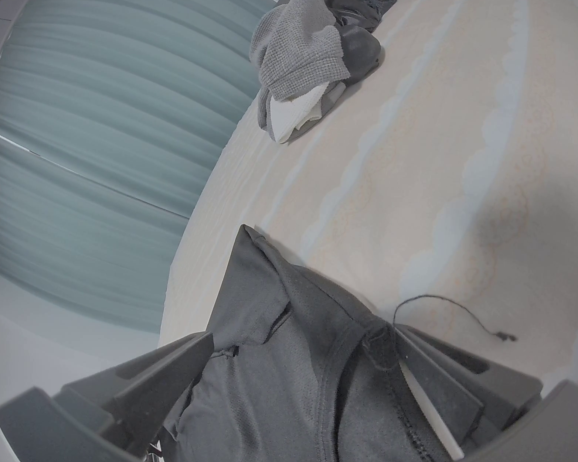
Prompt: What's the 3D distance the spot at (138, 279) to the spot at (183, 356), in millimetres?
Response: About 2008 millimetres apart.

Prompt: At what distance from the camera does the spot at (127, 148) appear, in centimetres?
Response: It's 99.7 centimetres away.

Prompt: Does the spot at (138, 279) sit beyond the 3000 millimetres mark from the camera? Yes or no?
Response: no

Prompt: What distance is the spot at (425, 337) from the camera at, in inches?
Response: About 2.4 inches.

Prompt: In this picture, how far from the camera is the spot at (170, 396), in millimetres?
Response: Depth: 51 millimetres.

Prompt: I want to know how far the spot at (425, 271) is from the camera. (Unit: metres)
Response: Looks like 0.069 metres.

